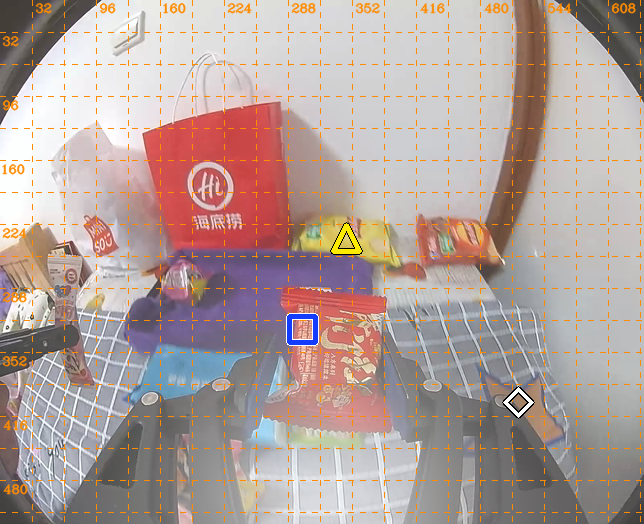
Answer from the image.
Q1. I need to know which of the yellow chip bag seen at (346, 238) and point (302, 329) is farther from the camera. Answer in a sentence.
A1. Between the yellow chip bag seen at (346, 238) and point (302, 329), the object deeper in the scene is the yellow chip bag seen at (346, 238).

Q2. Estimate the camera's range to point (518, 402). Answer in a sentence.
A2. Looking through the camera, point (518, 402) is about 0.217 m away.

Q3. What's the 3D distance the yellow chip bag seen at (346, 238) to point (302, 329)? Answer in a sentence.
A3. Taking depth into account, the yellow chip bag seen at (346, 238) and point (302, 329) are 0.345 m apart.

